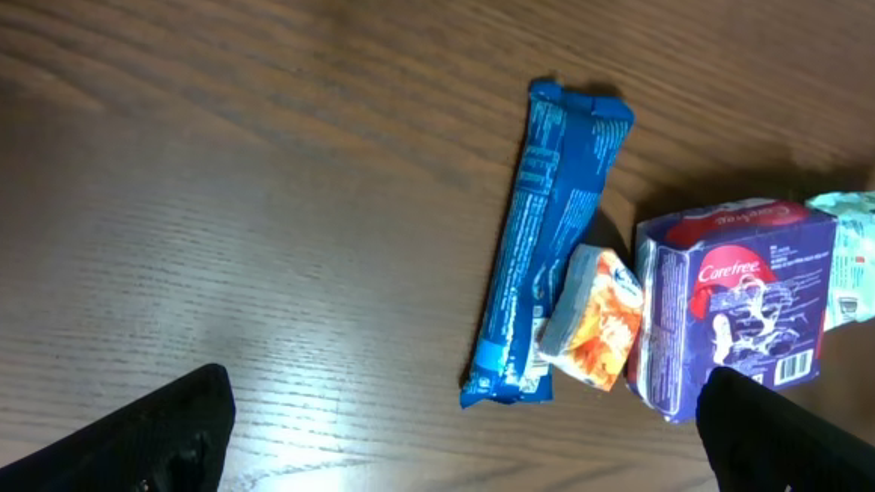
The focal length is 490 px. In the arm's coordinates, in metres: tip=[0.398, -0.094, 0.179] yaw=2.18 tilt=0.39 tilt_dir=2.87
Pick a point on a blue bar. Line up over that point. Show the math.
Blue bar: pixel (549, 243)
Spot straight below the gripper: (356, 214)
Offset right in the image ≈ 0.105 m
Offset up in the image ≈ -0.017 m
Image right, in the arm's axes = (cos(yaw), sin(yaw)) = (cos(2.18), sin(2.18)) = (-0.572, 0.820)
Image up, in the arm's axes = (-sin(yaw), cos(yaw)) = (-0.820, -0.572)
Move = offset right · image right + offset up · image up = 0.105 · (-0.572, 0.820) + (-0.017) · (-0.820, -0.572) = (-0.046, 0.096) m
Goal = tip + move = (0.398, -0.094) + (-0.046, 0.096) = (0.352, 0.002) m
Length of the move = √((-0.046)² + 0.096²) = 0.106 m
Lined up before moving (within 0.02 m)? 0.106 ≥ 0.02, so no
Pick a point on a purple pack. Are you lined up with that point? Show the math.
Purple pack: pixel (738, 304)
Spot straight below the gripper: (356, 214)
Offset right in the image ≈ 0.212 m
Offset up in the image ≈ -0.051 m
Image right, in the arm's axes = (cos(yaw), sin(yaw)) = (cos(2.18), sin(2.18)) = (-0.572, 0.820)
Image up, in the arm's axes = (-sin(yaw), cos(yaw)) = (-0.820, -0.572)
Move = offset right · image right + offset up · image up = 0.212 · (-0.572, 0.820) + (-0.051) · (-0.820, -0.572) = (-0.079, 0.203) m
Goal = tip + move = (0.398, -0.094) + (-0.079, 0.203) = (0.319, 0.109) m
Length of the move = √((-0.079)² + 0.203²) = 0.218 m
Lined up (within 0.02 m)? 0.218 ≥ 0.02, so no
